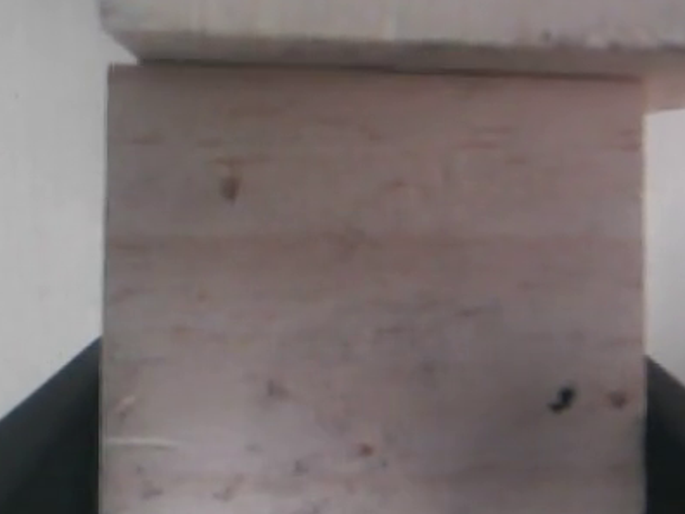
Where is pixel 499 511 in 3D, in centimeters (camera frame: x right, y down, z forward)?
(1.4, 2.2, 7.9)

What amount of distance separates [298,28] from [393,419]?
0.040 m

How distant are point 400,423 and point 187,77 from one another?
1.55 inches

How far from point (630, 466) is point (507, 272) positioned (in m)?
0.023

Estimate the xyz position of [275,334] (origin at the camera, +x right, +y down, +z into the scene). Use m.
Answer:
(-0.006, 0.007, 0.084)

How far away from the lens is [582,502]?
0.087m

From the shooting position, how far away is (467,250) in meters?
0.084

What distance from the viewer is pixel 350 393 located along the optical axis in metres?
0.084

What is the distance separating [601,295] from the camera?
8.6cm

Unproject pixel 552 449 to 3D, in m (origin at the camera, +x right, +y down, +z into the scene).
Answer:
(0.021, 0.019, 0.087)

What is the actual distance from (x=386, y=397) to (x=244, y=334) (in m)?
0.015

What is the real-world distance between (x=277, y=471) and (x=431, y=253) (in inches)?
1.00

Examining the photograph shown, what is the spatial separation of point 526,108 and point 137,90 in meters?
0.038

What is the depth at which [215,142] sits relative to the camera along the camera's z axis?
82 millimetres

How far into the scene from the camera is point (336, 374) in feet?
0.276

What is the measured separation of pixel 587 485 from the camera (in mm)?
87

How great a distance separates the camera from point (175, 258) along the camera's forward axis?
3.26 inches

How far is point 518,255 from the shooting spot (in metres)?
0.085
